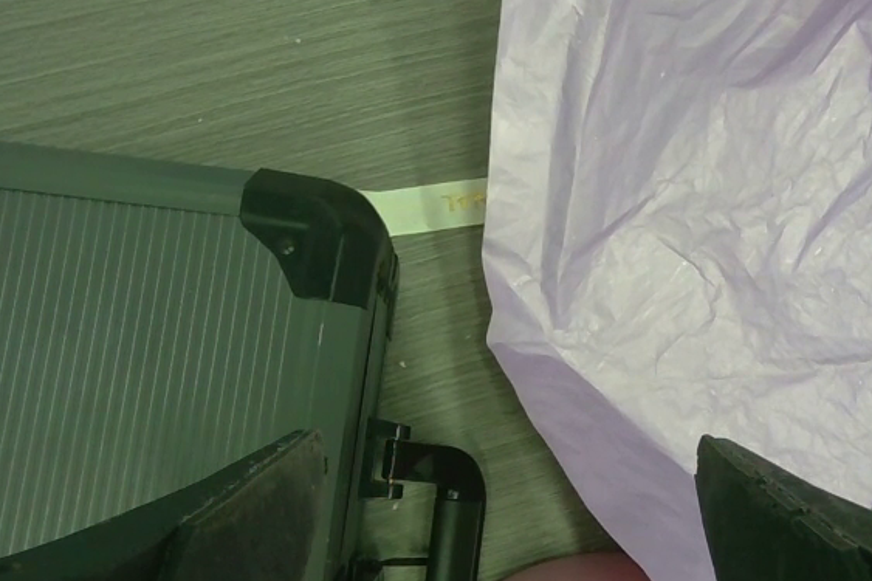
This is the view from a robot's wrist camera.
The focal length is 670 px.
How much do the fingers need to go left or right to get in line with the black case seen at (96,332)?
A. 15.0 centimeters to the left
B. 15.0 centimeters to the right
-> A
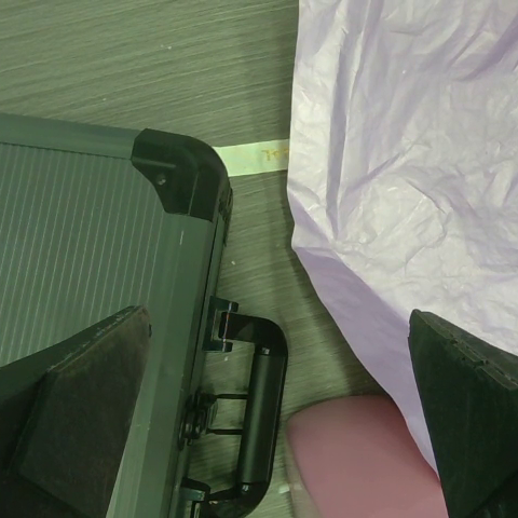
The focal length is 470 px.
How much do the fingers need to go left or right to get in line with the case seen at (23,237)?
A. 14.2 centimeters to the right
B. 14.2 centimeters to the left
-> B
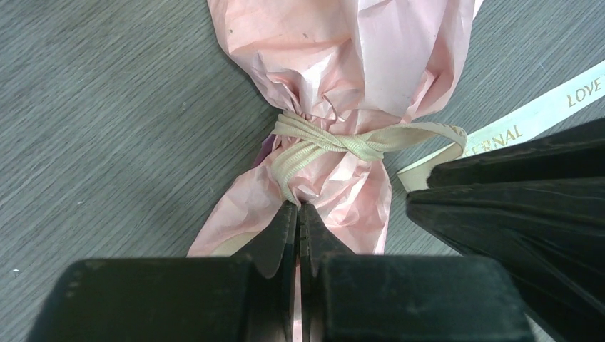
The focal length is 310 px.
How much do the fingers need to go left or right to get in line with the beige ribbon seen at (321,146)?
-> 1.2 centimeters to the right.
